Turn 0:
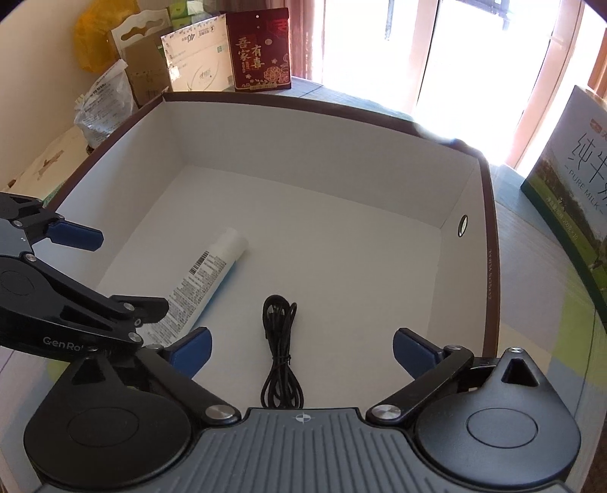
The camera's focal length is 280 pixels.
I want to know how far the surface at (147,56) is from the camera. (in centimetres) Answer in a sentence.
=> The surface at (147,56) sits about 73.0 cm away.
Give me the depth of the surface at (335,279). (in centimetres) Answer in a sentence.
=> The surface at (335,279) sits about 26.5 cm away.
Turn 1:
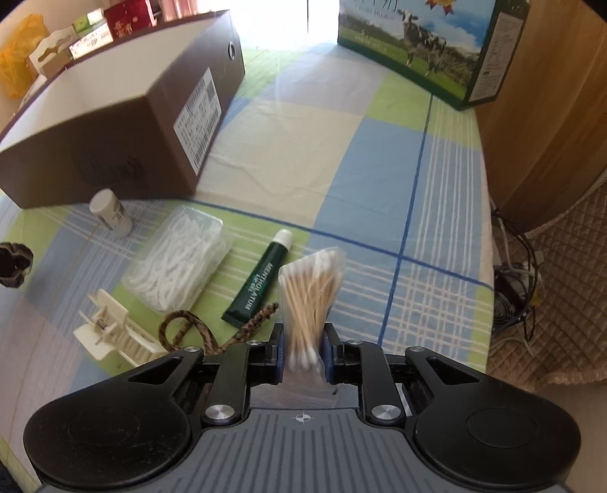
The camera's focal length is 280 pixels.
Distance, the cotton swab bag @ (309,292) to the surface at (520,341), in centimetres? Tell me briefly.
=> About 61.7 cm.
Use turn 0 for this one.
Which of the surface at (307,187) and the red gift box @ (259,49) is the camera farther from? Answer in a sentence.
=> The red gift box @ (259,49) sits farther back.
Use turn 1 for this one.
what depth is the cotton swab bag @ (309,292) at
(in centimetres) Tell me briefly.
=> About 13.9 cm from the camera.
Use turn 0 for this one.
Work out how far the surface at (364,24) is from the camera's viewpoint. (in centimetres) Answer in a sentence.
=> The surface at (364,24) sits about 107.5 cm away.
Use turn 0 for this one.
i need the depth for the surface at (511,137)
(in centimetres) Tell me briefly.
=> About 109.9 cm.
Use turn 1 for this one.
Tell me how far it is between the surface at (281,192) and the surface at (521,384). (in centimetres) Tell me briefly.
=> Somewhere around 63.4 cm.
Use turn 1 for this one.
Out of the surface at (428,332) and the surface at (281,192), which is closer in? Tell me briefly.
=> the surface at (428,332)
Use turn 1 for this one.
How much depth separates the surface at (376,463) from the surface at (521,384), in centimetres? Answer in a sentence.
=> The surface at (521,384) is farther by 40.3 cm.
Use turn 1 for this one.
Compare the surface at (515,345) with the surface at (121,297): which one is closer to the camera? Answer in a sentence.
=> That's the surface at (121,297).
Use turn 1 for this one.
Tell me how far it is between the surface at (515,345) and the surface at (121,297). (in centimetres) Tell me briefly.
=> Best guess: 70.4 cm.
